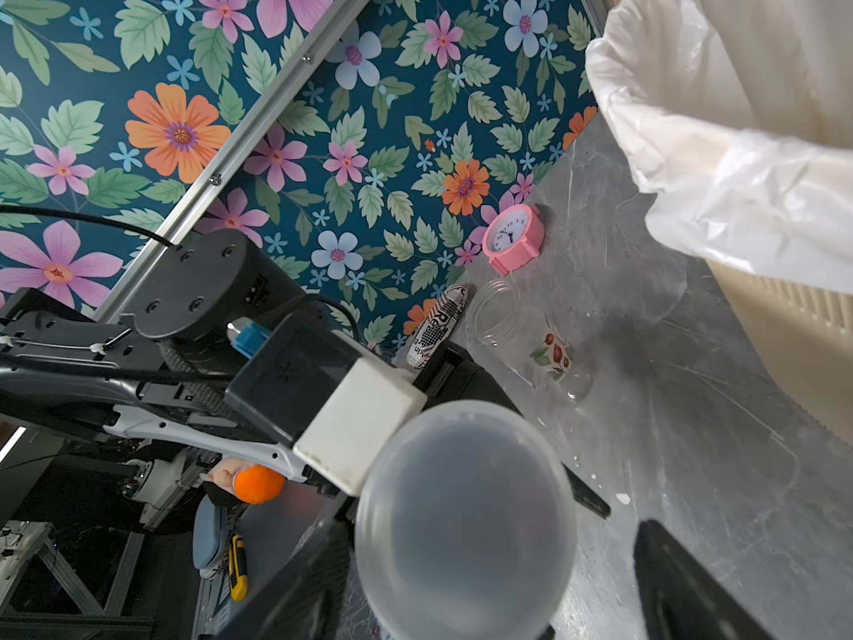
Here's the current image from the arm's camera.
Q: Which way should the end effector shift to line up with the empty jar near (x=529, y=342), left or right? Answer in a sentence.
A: I'm going with right.
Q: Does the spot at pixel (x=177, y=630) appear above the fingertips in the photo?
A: No.
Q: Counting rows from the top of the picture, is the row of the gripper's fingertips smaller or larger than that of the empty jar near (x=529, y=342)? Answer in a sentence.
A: The row number is larger for the gripper's fingertips.
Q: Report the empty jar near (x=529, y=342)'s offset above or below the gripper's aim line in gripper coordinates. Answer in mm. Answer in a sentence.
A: It's 90 millimetres down.
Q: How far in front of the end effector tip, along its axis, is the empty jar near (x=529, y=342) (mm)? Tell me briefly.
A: About 265 millimetres.
